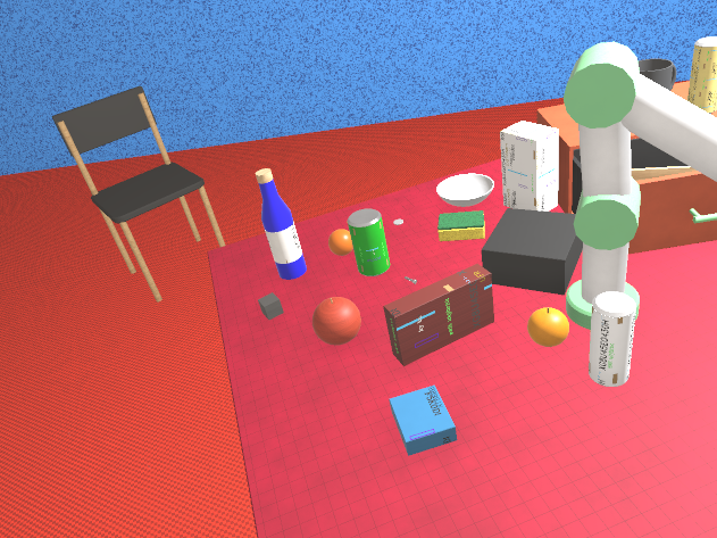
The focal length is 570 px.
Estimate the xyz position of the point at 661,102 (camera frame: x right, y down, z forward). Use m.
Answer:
(0.373, -0.204, 0.700)

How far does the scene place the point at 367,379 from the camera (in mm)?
899

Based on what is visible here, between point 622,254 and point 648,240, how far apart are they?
219 mm

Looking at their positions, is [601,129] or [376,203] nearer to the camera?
[601,129]

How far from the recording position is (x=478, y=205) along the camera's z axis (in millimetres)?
1290

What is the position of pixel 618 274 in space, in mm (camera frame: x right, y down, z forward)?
(390, 8, 853)

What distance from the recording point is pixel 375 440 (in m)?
0.80

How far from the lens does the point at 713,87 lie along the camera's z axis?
1.06m

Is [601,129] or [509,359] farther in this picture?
[509,359]

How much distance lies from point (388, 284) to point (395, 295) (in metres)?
0.04

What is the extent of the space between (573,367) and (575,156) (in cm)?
51.1

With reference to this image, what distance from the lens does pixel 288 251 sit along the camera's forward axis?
3.753 ft

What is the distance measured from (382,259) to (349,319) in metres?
0.21

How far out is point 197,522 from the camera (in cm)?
165.4

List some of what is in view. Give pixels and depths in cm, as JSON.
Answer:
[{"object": "box", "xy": [533, 250], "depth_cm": 97.7}, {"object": "can", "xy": [706, 74], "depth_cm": 105.4}, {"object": "sponge", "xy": [461, 225], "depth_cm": 116.4}, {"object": "bowl", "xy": [465, 189], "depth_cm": 134.9}]

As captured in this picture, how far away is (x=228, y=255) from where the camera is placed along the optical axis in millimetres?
1313

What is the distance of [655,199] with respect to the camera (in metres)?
0.97
